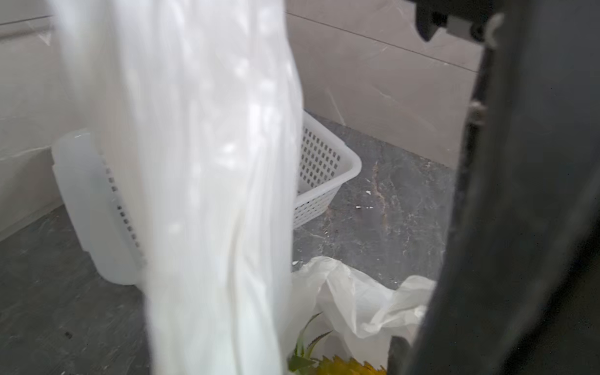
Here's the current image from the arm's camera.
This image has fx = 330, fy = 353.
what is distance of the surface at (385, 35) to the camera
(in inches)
26.4 inches

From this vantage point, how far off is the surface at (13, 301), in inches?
15.6 inches

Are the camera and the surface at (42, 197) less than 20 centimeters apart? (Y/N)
N

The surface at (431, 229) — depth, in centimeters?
55.2 centimeters

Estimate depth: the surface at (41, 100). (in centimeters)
45.5 centimeters

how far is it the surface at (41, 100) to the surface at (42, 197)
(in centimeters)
13.2 centimeters

